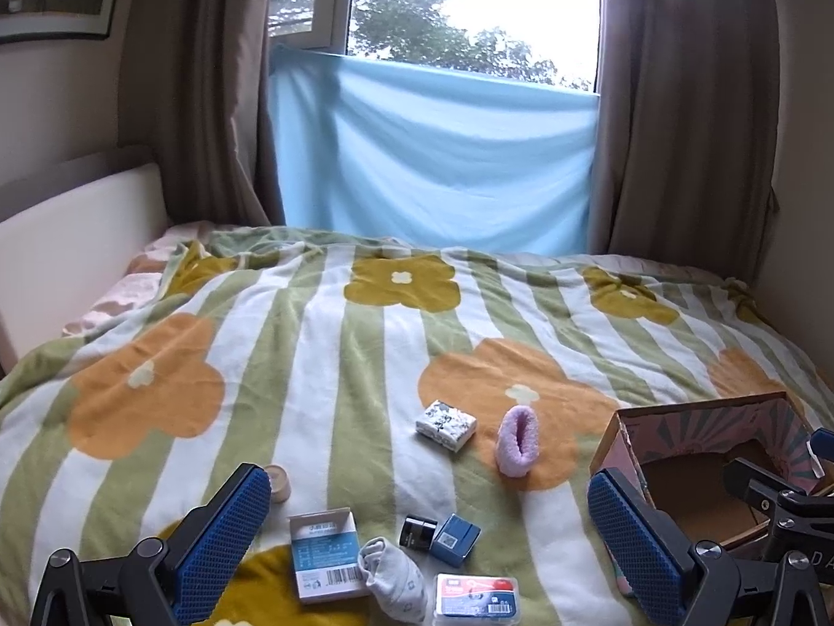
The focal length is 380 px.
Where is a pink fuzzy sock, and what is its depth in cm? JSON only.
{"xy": [518, 440], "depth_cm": 41.5}
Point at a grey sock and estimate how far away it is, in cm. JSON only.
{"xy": [395, 580], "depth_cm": 28.0}
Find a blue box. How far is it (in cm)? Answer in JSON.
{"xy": [456, 538], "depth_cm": 33.3}
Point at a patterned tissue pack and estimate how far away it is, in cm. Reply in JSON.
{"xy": [446, 423], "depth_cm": 45.0}
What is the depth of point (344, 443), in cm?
43.0
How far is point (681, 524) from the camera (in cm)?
33.3
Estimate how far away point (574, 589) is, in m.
0.301
